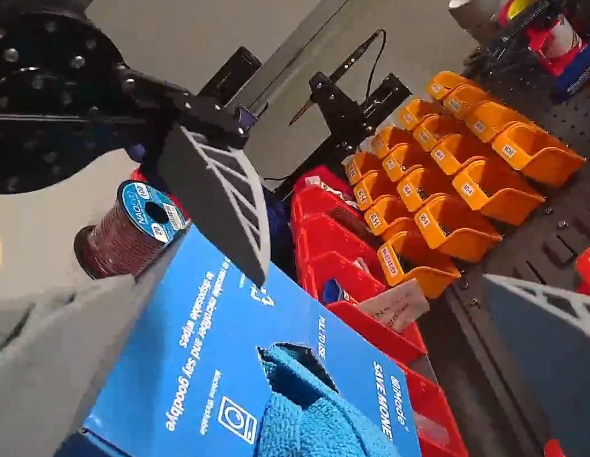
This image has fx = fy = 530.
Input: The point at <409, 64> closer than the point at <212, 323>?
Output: nope
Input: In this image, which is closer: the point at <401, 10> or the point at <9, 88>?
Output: point at <9, 88>
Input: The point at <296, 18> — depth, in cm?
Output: 243.0
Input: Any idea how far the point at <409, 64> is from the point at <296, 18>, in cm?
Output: 77.7
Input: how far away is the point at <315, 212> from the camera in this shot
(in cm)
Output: 86.8
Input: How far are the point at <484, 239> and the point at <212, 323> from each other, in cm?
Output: 53.7
